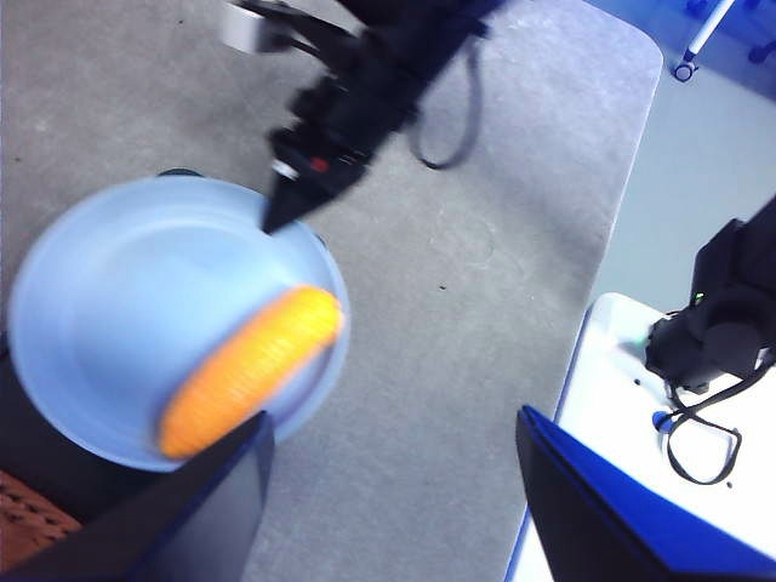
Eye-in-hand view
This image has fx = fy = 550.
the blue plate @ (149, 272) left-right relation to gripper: left
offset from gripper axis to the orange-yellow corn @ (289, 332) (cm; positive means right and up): [-7, -9]
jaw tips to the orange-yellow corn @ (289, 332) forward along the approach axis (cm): 24
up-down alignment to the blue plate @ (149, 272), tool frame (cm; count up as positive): -5
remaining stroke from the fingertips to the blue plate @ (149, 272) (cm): 26
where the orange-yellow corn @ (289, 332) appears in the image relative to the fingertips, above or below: above
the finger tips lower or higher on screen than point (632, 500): higher
